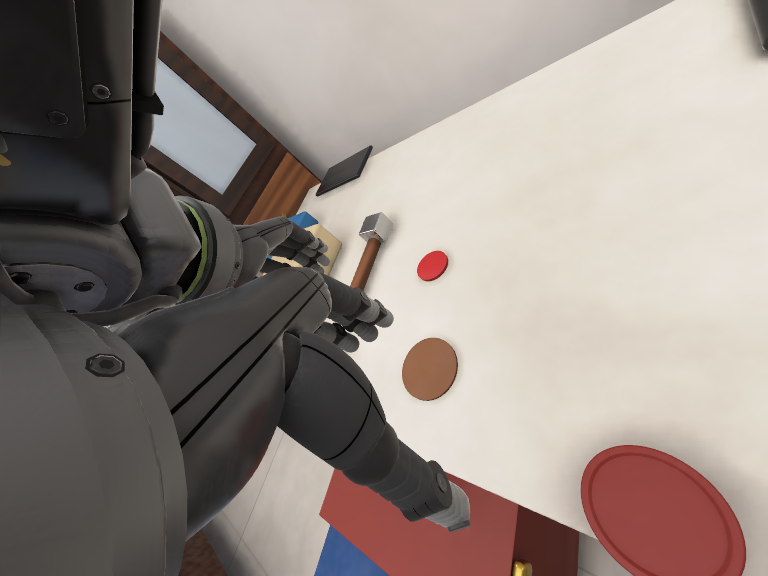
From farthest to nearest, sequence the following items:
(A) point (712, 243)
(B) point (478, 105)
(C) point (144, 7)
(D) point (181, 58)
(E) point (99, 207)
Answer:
(D) point (181, 58) > (B) point (478, 105) > (A) point (712, 243) > (E) point (99, 207) > (C) point (144, 7)

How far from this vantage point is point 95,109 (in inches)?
3.00

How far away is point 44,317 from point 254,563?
1.947 meters

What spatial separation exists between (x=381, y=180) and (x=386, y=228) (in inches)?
9.43

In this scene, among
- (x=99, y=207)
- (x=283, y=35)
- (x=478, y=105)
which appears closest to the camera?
(x=99, y=207)

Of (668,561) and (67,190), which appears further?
(668,561)

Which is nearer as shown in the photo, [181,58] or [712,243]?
[712,243]

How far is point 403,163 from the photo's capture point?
78.2cm

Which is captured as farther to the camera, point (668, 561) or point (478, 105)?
point (478, 105)

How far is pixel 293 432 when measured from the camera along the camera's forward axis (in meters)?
0.074

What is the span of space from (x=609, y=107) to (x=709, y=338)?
14.66 inches

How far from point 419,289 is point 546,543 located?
56.6 centimetres

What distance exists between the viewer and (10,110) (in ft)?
0.220

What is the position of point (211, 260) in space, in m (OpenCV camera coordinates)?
(-0.093, -0.015, 0.158)

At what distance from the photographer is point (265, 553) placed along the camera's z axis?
1372mm

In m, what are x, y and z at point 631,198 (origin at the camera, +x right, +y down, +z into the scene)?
(0.300, -0.108, 0.357)

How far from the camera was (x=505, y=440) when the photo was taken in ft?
1.037

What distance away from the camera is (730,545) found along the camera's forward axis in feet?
0.565

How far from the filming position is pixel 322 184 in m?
1.078

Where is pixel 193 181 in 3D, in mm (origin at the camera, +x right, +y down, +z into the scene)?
(-580, -324, 896)

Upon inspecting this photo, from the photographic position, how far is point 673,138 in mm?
360

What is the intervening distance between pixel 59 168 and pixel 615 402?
1.271 feet

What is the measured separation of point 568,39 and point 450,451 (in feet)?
2.890
